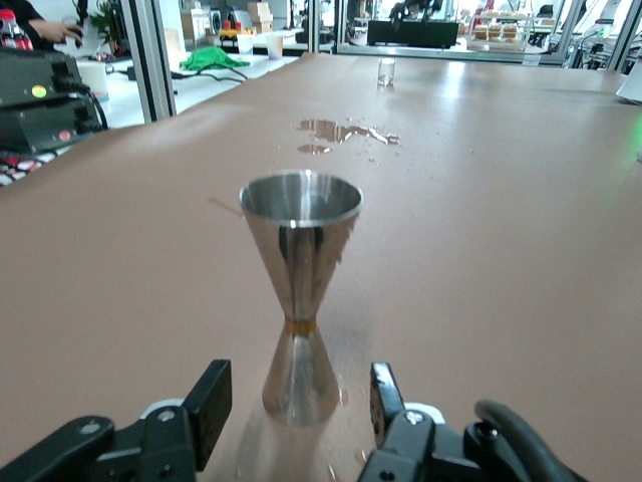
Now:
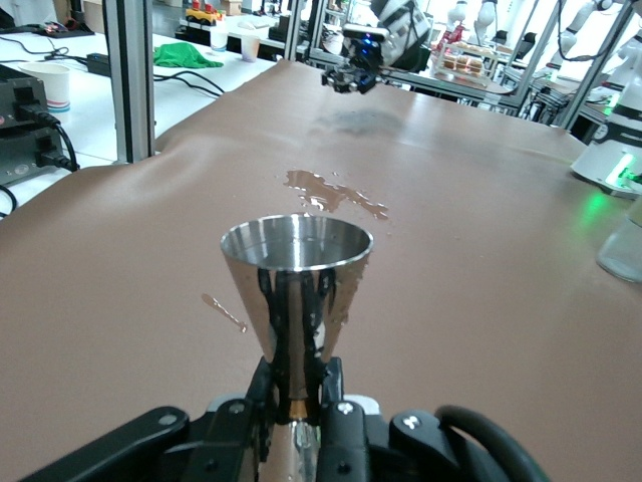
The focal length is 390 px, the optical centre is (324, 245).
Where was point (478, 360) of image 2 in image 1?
[484, 230]
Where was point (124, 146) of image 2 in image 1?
[148, 110]
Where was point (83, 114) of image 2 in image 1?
[121, 106]
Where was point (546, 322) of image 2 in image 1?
[568, 203]
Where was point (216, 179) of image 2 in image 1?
[232, 130]
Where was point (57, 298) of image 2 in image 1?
[82, 206]
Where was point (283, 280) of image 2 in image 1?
moved
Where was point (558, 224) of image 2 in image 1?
[594, 136]
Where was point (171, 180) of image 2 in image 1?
[190, 132]
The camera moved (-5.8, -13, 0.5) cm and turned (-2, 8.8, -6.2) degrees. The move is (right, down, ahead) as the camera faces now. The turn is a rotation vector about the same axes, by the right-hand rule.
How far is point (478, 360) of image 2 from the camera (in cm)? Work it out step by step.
Match in image 1: (484, 230)
Lens distortion: small
With the camera's turn undone = (484, 230) rotated by (2, -8.8, 6.2) degrees = (419, 231)
Disparity in y = 231 - 360 = -129 px
Pixels from centre = 231 - 245 = -14 px
Depth = (focal length * move down - pixels from centre * move ahead) / disparity = (390 * (-13) - (-14) * 0.5) / (-129) = (-5070 - (-7)) / (-129) = -5063 / (-129) = 39.2 cm
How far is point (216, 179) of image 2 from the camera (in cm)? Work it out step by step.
Match in image 1: (232, 130)
Lens distortion: small
With the camera's turn undone = (232, 130) rotated by (2, -8.8, 6.2) degrees = (179, 96)
Disparity in y = 96 - 179 = -83 px
Pixels from centre = 96 - 245 = -149 px
Depth = (focal length * move down - pixels from centre * move ahead) / disparity = (390 * (-13) - (-149) * 0.5) / (-83) = (-5070 - (-74.5)) / (-83) = -4995.5 / (-83) = 60.2 cm
